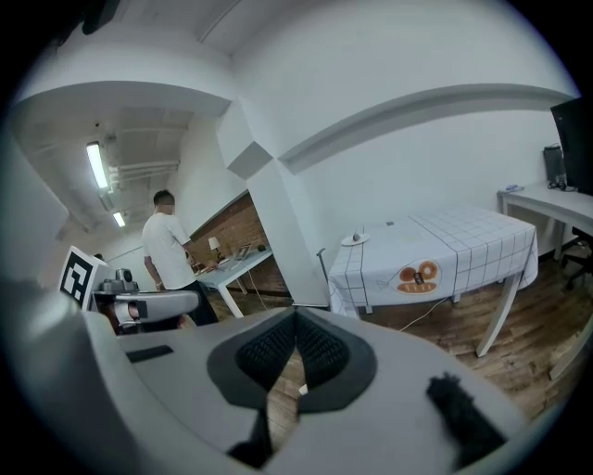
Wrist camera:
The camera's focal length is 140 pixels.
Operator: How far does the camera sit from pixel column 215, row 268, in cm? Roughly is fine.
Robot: 147 centimeters
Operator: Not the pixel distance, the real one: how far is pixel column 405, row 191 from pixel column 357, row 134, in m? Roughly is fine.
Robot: 0.52 meters
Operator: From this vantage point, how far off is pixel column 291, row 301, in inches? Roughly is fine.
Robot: 64 inches
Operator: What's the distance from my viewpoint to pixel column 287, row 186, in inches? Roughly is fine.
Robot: 42 inches
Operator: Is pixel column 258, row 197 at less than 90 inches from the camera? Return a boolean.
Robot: True
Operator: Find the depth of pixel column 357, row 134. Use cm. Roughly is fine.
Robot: 81 centimeters
